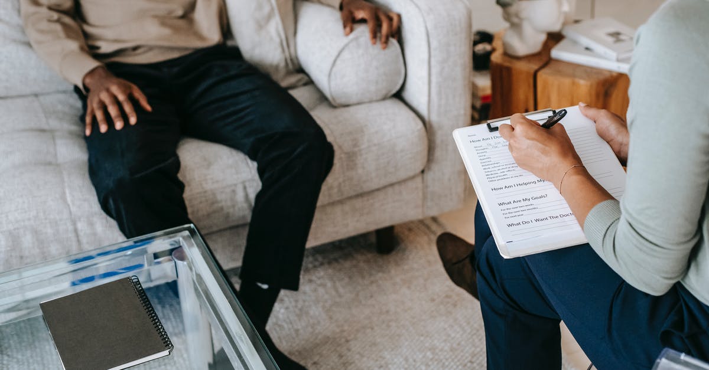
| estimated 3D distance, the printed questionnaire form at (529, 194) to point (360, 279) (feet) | 2 |
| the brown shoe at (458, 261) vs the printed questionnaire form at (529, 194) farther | brown shoe |
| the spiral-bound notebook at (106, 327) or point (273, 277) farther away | point (273, 277) |
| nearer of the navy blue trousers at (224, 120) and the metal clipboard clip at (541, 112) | metal clipboard clip |
